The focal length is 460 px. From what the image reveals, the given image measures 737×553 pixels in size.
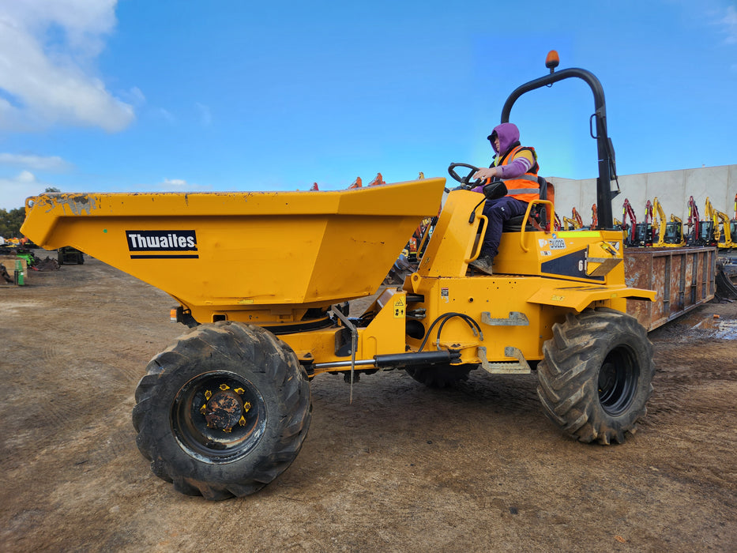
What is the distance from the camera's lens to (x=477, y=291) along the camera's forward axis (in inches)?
146

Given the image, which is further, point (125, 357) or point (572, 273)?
point (125, 357)

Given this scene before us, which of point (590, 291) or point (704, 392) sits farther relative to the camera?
point (704, 392)

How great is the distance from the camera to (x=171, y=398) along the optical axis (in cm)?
273

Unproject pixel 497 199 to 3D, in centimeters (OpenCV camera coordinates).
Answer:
(109, -65, 394)

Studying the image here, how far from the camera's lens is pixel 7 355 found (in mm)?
6133

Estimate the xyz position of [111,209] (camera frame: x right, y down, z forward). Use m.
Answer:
(-1.51, -0.39, 2.74)

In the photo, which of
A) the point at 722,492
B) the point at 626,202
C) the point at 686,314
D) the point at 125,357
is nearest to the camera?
the point at 722,492

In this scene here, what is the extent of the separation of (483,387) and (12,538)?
13.7ft

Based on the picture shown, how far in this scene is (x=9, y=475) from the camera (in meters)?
3.14

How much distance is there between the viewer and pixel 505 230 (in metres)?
4.14

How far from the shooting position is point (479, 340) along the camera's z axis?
12.3ft

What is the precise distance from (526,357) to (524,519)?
1.52m

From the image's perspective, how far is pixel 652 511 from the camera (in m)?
2.70

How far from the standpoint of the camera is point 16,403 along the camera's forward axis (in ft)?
14.8

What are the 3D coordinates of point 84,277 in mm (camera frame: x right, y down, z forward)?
(-9779, 41, 16031)

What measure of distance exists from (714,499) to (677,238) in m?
23.8

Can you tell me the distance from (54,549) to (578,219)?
2730 cm

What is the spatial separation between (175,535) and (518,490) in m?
2.04

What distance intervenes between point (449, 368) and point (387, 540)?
2.51 m

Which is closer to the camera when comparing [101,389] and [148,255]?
[148,255]

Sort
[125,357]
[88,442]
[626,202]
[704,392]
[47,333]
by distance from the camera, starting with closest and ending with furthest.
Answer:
[88,442], [704,392], [125,357], [47,333], [626,202]

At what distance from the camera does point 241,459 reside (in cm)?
276
